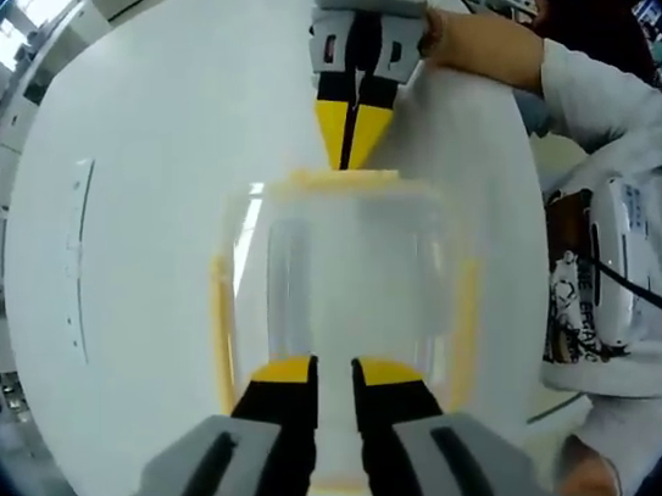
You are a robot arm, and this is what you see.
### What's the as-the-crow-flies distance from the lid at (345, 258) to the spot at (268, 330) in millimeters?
about 87 millimeters

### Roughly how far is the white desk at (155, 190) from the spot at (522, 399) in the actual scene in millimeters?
about 447 millimeters

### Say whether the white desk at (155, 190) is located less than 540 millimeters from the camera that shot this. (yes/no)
yes

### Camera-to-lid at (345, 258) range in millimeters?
about 204 millimeters

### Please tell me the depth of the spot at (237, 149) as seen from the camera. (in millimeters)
about 219 millimeters

